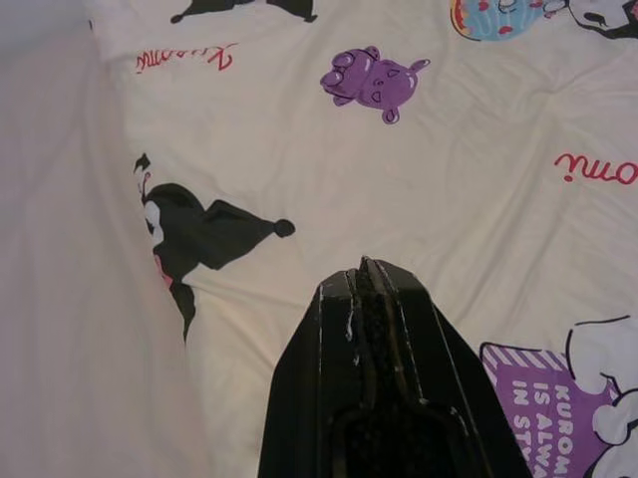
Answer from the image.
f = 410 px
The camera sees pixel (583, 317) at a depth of 26.1 cm.
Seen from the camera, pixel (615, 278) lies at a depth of 26.8 cm.
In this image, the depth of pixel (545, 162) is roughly 31.8 cm.
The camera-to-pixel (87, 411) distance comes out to 35.7 cm.
